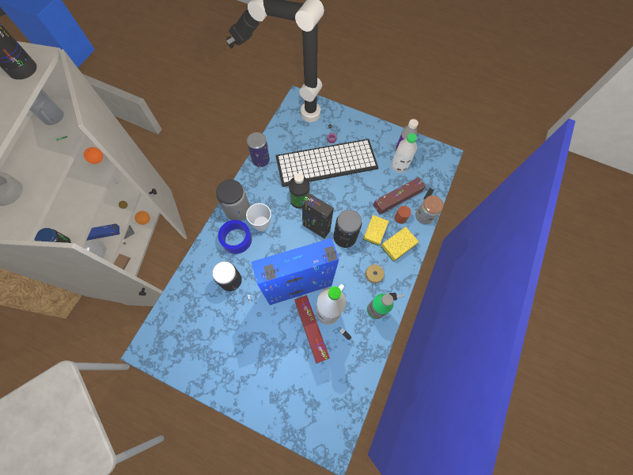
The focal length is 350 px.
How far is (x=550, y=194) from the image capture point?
94.7 cm

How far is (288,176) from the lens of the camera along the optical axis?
124.6 centimetres

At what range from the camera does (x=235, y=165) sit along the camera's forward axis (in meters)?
2.145

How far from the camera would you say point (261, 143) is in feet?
3.825

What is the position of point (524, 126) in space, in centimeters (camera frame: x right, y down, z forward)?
(137.3, -73.5, 229.9)

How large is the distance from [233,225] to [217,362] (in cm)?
42.8

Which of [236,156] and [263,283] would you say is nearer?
[263,283]

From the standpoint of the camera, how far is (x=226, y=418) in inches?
65.03

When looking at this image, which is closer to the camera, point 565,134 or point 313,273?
point 313,273

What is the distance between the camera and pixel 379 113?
230.9cm

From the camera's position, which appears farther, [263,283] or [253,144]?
[253,144]

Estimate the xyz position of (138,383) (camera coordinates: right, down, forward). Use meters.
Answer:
(-0.870, 0.712, 1.697)

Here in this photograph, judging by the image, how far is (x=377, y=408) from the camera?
168.1cm

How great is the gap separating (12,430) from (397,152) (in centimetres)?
165.4

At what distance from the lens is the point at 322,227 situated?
1103 millimetres

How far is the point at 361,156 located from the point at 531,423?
1526mm

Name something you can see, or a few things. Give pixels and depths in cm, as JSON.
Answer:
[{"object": "jar", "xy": [226, 276], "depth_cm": 101.6}, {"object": "cup", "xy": [259, 216], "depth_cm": 119.7}, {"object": "cylinder", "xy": [403, 214], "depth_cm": 115.9}]

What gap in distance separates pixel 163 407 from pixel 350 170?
1.414 meters
